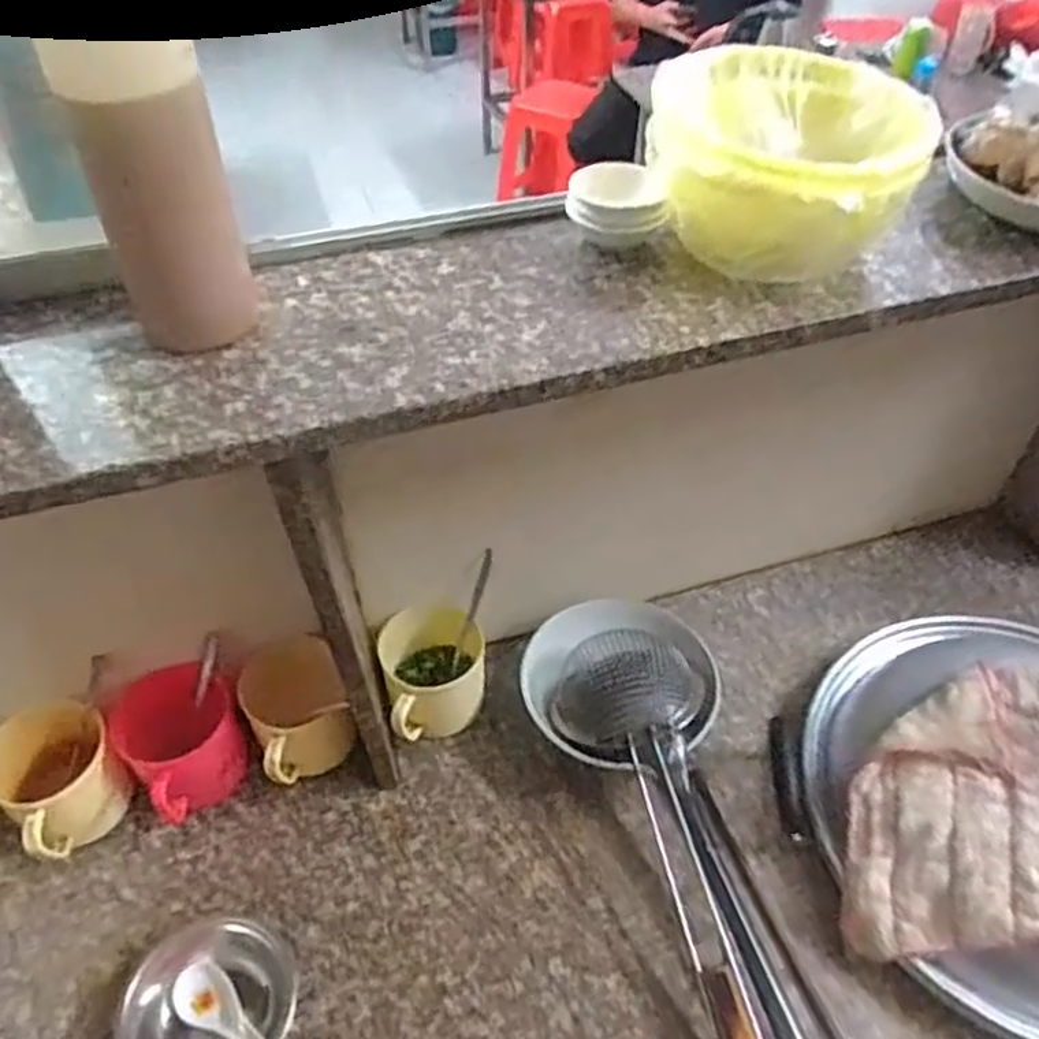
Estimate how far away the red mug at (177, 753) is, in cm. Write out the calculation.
Edge pixels: (151, 671), (214, 806)
Physical size ≈ 13.3 cm
Apparent size = √((214 - 151)² + (806 - 671)²) = 149 px
Focal length ≈ 860 px
Distance = focal length × physical size / apparent size = 860 × 13.3 / 149 = 76.8 cm
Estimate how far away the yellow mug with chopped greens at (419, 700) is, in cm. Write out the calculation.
Edge pixels: (431, 605), (431, 739)
Physical size ≈ 12.9 cm
Apparent size = 739 - 605 = 134 px
Distance = focal length × physical size / apparent size = 860 × 12.9 / 134 = 82.8 cm
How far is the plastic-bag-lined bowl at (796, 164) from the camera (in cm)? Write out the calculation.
Edge pixels: (646, 137), (941, 137)
Physical size ≈ 19.6 cm
Apparent size = 941 - 646 = 295 px
Distance = focal length × physical size / apparent size = 860 × 19.6 / 295 = 57.1 cm
